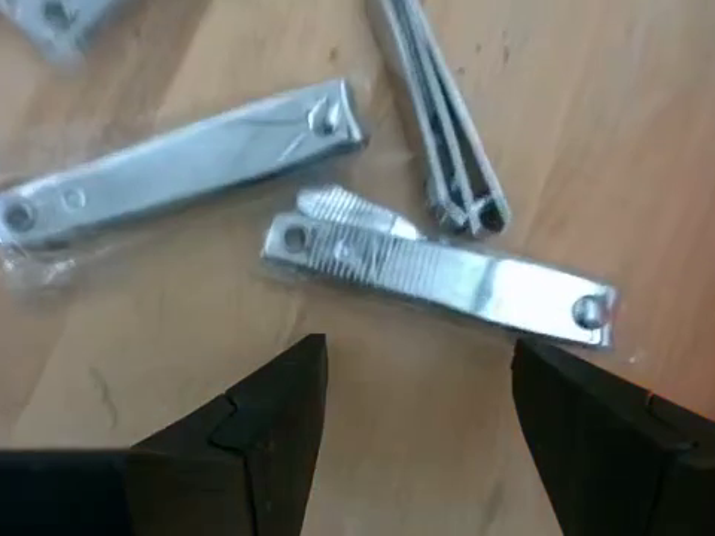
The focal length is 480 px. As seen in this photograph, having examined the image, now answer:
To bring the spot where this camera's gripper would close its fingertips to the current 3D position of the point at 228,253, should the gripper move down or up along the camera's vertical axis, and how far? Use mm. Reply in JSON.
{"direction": "up", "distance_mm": 23}

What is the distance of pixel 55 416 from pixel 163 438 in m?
0.06

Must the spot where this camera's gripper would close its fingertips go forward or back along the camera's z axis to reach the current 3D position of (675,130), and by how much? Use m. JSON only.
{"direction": "forward", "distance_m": 0.020}

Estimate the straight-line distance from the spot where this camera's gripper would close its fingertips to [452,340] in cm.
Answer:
1.2

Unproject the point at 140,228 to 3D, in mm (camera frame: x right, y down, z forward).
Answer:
(-49, -9, 111)

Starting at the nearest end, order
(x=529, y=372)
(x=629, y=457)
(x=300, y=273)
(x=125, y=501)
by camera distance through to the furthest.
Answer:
1. (x=125, y=501)
2. (x=629, y=457)
3. (x=529, y=372)
4. (x=300, y=273)

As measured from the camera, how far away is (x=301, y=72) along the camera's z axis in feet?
0.39

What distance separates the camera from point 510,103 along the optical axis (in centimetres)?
12.4

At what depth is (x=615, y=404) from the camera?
6.8 centimetres

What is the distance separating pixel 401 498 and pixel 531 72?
0.11 metres

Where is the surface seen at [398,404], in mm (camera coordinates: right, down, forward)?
(10, 32, 113)

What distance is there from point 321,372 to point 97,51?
9.1cm

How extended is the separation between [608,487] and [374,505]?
2.29 inches

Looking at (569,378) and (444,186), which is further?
(444,186)

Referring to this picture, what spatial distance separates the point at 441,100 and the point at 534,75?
0.04 metres

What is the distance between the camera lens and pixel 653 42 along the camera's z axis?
0.430 ft

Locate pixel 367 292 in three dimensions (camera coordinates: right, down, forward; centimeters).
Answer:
(0.2, 0.6, 11.4)

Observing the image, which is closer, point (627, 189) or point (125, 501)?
point (125, 501)

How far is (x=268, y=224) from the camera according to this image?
0.11 m

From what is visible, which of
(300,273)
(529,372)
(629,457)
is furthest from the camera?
(300,273)

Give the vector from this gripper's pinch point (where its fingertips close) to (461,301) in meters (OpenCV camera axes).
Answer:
(0.010, -0.012, 0.001)

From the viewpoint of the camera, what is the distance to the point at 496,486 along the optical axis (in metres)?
0.11

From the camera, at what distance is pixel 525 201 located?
122 millimetres

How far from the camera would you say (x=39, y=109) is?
0.366 feet

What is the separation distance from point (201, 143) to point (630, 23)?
0.12 meters

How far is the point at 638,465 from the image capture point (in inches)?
2.37
